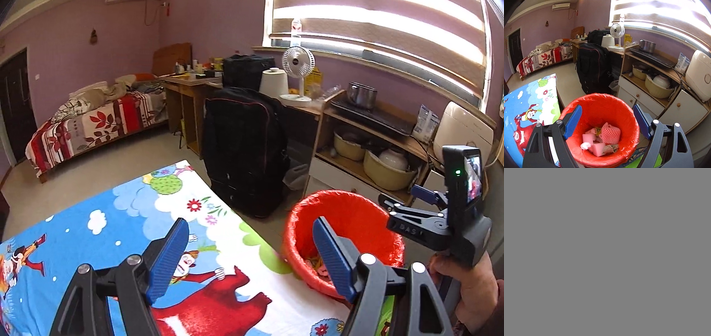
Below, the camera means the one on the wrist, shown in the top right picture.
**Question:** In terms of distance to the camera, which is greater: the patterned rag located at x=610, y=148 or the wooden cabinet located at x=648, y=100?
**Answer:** The wooden cabinet.

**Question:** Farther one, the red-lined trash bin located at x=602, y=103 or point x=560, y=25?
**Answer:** Point x=560, y=25.

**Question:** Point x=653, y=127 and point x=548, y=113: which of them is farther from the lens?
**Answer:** Point x=548, y=113.

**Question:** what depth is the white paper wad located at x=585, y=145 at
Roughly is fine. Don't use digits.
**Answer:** Two hundred seventy millimetres.

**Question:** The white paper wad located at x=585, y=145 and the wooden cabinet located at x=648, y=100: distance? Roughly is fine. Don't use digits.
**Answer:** Five hundred four millimetres.

